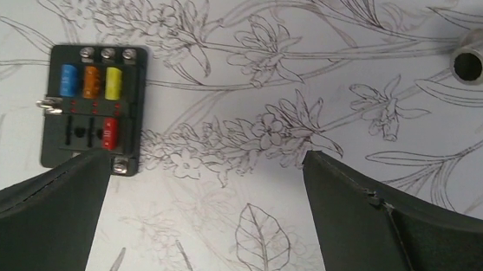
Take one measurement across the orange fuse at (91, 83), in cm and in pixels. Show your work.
True size ≈ 1.9 cm
Edges: (90, 97), (93, 66)
Size in the image = √((93 - 90)² + (97 - 66)²) = 31 px
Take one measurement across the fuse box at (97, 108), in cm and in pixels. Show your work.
True size ≈ 7.0 cm
Edges: (37, 103), (142, 112)
Size in the image = √((142 - 37)² + (112 - 103)²) = 105 px
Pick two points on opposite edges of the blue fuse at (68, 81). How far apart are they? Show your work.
True size ≈ 1.9 cm
Edges: (68, 65), (68, 96)
Size in the image = 96 - 65 = 31 px
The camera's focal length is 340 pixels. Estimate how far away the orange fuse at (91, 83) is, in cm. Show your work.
Depth = focal length · true size / size in the image = 340 · 1.9 / 31 = 20.8 cm
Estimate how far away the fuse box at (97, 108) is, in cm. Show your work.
Depth = focal length · true size / size in the image = 340 · 7.0 / 105 = 22.7 cm
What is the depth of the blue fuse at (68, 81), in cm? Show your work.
Depth = focal length · true size / size in the image = 340 · 1.9 / 31 = 20.8 cm
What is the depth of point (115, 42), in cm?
23.4
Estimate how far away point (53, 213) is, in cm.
9.7
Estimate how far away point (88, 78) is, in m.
0.205
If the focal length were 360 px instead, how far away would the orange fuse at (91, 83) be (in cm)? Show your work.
Depth = focal length · true size / size in the image = 360 · 1.9 / 31 = 22.1 cm
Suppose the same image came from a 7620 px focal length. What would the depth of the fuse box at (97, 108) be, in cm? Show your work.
Depth = focal length · true size / size in the image = 7620 · 7.0 / 105 = 508.0 cm
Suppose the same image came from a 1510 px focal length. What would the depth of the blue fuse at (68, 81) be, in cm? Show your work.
Depth = focal length · true size / size in the image = 1510 · 1.9 / 31 = 92.5 cm
